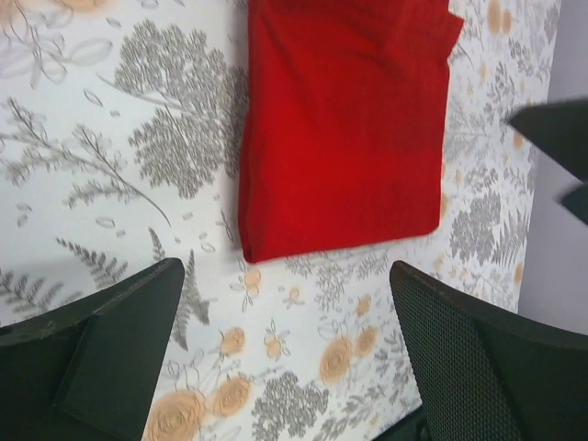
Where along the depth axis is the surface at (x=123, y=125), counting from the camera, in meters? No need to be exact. About 0.18 m.
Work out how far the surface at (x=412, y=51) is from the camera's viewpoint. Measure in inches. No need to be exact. About 11 in.
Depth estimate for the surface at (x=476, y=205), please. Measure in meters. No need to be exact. About 0.46 m.
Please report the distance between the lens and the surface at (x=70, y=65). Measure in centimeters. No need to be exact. About 16 cm.
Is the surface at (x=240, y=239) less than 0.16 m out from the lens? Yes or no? No.
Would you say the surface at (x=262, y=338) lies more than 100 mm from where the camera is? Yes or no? Yes.
